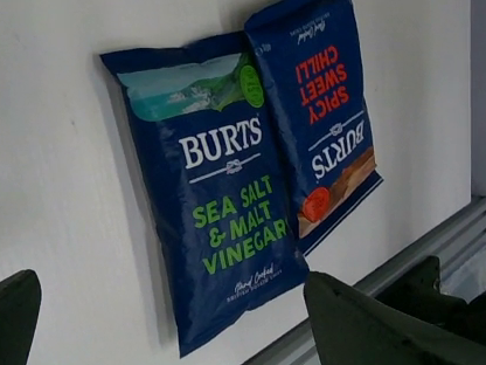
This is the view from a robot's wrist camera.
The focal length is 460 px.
Lengthwise, the bag @ column 198, row 115 comes in at around 181 mm.
The bag @ column 198, row 115 is at a depth of 279 mm.
